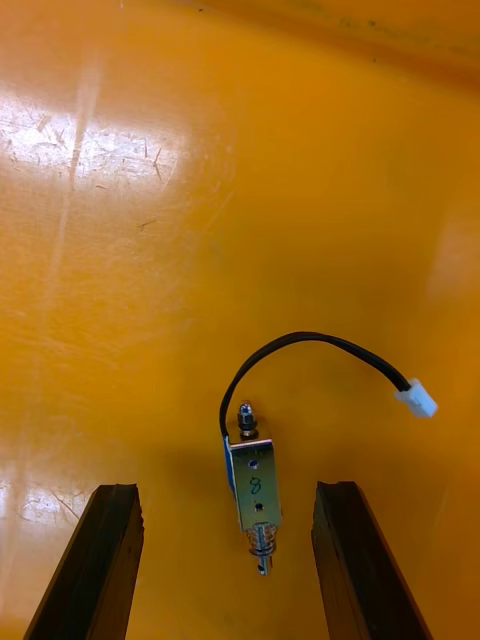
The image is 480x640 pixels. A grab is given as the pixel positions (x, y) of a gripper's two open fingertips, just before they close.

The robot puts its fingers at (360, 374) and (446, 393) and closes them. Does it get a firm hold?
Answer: No

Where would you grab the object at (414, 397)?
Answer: [[372, 417], [442, 362]]

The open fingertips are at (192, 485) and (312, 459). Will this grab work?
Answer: Yes

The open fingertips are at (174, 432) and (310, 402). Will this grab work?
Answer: Yes

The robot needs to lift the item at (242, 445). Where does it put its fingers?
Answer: [[201, 494], [307, 474]]

